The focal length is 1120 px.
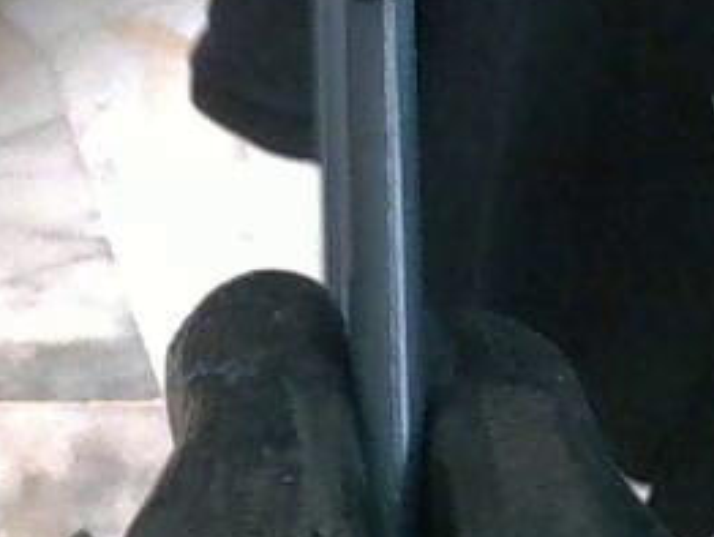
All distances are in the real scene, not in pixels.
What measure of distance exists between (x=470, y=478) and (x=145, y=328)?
912 millimetres

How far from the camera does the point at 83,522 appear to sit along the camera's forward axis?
0.869 m

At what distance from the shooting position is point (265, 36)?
37.6cm

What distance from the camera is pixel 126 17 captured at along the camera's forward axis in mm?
1187

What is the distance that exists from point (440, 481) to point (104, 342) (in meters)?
0.913

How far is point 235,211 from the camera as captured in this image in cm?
102.8

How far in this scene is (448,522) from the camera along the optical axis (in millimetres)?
68

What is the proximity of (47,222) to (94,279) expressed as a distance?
85 millimetres

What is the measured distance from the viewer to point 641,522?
6.8 cm

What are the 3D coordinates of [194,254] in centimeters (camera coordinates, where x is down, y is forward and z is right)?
(-1.2, 100.1, -14.9)

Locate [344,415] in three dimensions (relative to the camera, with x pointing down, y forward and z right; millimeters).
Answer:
(10, 74, -1)

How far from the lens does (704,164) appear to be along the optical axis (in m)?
0.412

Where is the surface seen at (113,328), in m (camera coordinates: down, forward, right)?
(0.053, 0.960, -0.216)

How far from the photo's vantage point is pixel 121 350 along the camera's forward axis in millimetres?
948

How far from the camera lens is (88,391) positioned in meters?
0.928

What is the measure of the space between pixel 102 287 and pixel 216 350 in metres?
0.928
